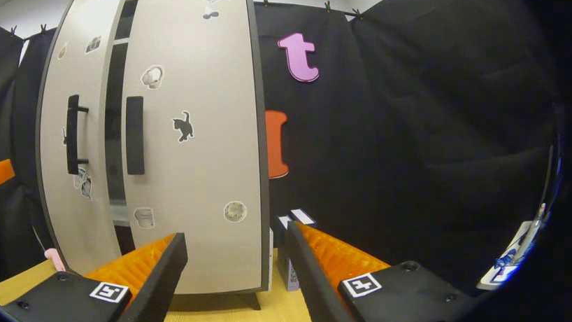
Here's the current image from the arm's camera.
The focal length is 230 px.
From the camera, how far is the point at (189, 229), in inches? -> 15.0 in.
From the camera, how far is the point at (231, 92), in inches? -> 15.8 in.
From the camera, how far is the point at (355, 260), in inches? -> 4.1 in.
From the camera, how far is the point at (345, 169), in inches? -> 41.1 in.
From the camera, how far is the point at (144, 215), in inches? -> 13.9 in.
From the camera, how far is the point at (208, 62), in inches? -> 15.1 in.
